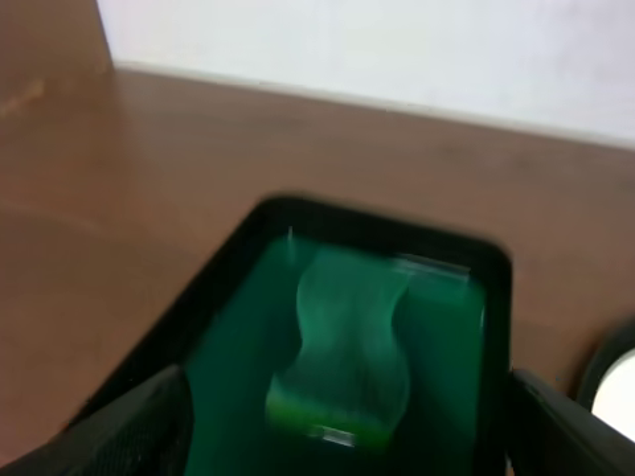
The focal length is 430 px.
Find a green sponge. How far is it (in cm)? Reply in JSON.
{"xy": [339, 394], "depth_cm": 21.9}
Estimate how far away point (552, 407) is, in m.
0.073
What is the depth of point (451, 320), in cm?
29.5
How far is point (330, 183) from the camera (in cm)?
43.1
